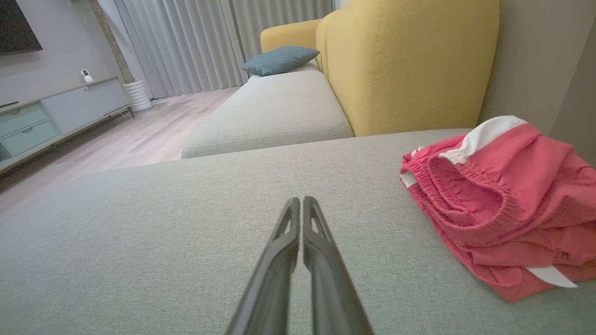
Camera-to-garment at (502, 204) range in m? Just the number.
0.2
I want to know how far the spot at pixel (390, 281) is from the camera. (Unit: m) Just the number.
0.2
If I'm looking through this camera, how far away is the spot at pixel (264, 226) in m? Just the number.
0.3
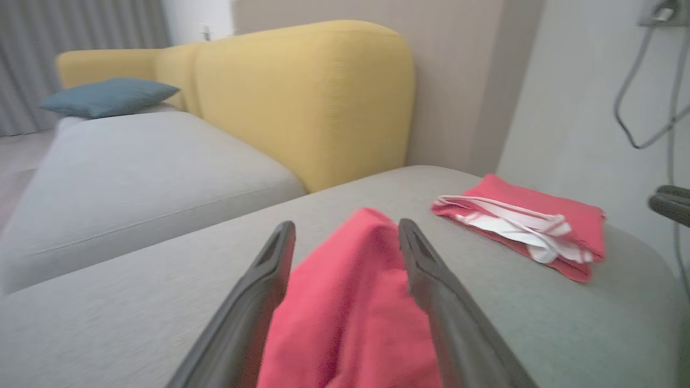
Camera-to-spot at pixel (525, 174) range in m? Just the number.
0.8
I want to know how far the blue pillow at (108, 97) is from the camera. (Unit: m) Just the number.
1.2
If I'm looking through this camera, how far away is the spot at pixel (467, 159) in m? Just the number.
0.7
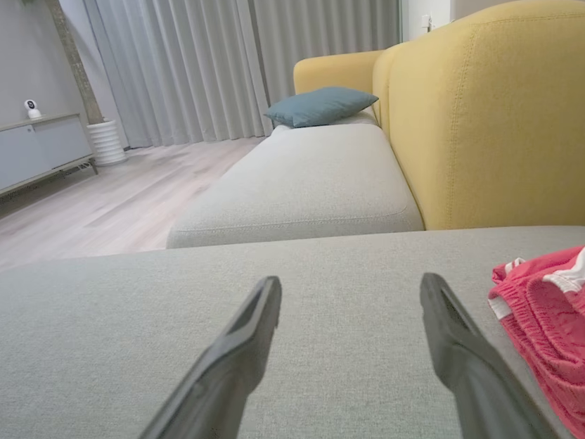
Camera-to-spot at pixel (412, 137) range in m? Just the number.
0.9
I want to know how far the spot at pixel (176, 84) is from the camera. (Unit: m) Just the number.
4.0
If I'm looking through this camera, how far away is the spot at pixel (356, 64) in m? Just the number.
2.7
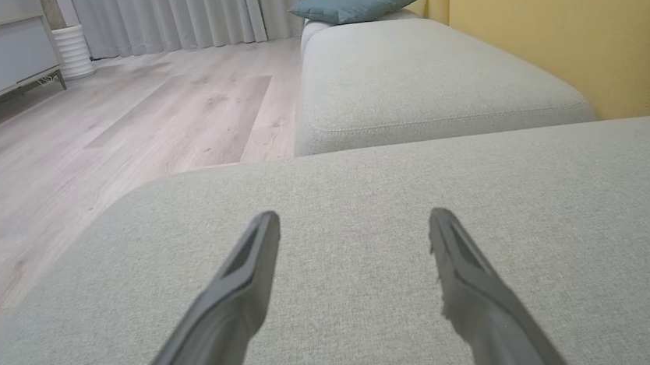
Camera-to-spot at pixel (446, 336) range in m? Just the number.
0.2
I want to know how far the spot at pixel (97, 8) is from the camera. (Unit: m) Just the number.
3.5
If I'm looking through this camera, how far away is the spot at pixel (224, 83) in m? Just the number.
2.4
